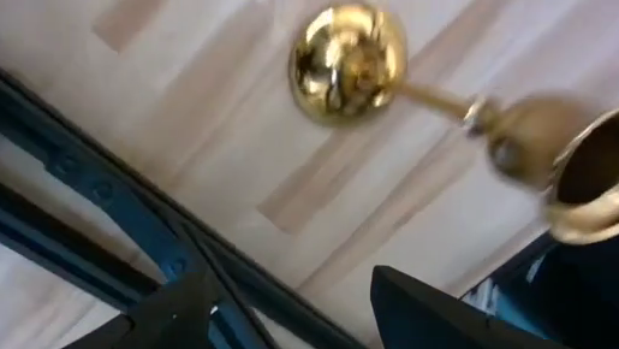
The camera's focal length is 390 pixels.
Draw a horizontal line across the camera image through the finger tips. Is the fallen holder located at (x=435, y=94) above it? yes
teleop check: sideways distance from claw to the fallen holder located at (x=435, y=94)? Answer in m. right by 0.077 m
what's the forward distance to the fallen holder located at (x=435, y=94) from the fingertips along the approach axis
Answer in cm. 10.5 cm
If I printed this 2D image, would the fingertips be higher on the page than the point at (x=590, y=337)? yes
